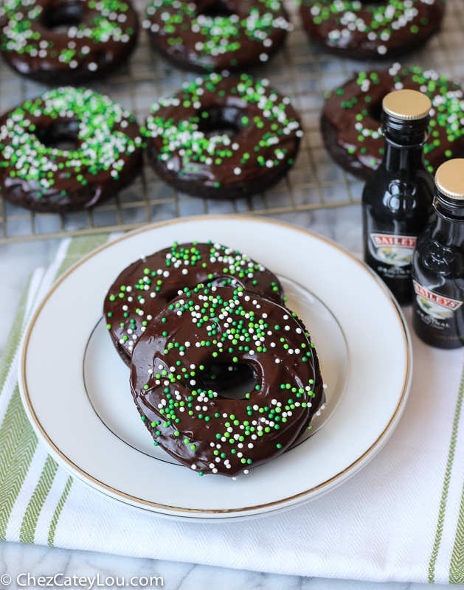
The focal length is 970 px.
the dark glass bottle at (x=399, y=192) distance from lens:
48.1 cm
viewer distance to the gold bottle cap at (x=406, y=105):
44.5 cm
estimated 3D distance, the white ceramic plate at (x=111, y=420) to the spot at (x=42, y=504):
5.2 cm
